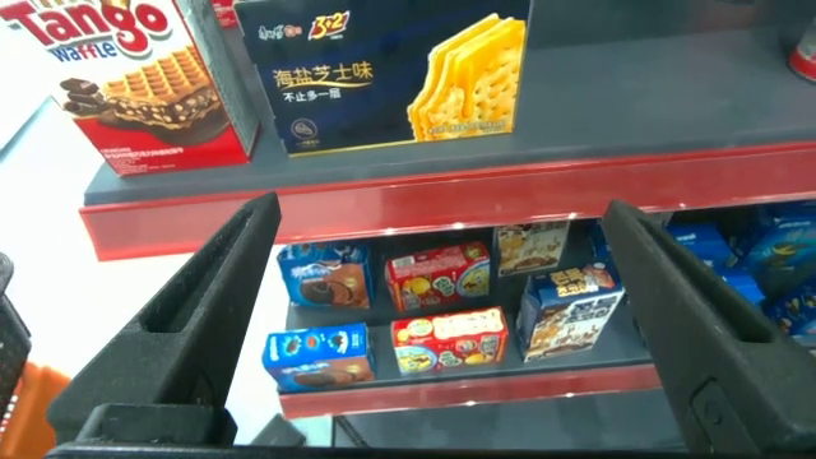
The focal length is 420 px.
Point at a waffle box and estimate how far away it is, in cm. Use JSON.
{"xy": [392, 72], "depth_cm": 23.9}
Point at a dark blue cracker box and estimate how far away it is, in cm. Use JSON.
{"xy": [570, 298], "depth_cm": 45.7}
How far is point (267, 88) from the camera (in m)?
0.247
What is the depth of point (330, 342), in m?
0.510
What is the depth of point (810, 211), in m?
0.524
